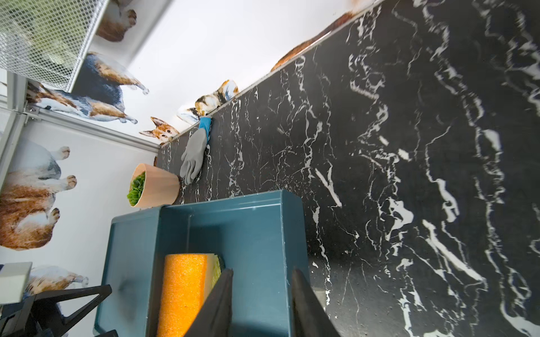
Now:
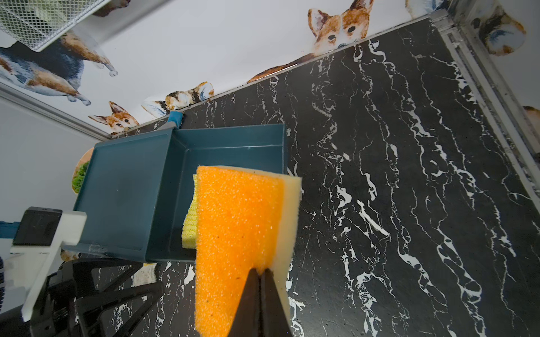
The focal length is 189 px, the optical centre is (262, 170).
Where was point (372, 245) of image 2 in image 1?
[451, 292]
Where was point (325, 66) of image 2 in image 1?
[367, 25]
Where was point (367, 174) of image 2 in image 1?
[440, 181]
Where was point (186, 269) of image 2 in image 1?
hidden
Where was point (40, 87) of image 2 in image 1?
[98, 116]
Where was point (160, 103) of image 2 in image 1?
[191, 110]
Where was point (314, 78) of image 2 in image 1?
[352, 47]
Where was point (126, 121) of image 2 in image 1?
[169, 132]
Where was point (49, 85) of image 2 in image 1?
[104, 113]
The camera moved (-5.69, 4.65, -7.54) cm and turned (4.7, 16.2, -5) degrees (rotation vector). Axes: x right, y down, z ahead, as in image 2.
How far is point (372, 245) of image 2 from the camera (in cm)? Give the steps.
In image 1: (451, 292)
Lens distortion: small, but non-square pixels can throw off triangulation
Depth by eye ≈ 34.3 cm
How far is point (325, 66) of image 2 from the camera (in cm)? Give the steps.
In image 1: (367, 25)
Lens distortion: small, but non-square pixels can throw off triangulation
Depth by eye ≈ 49.6 cm
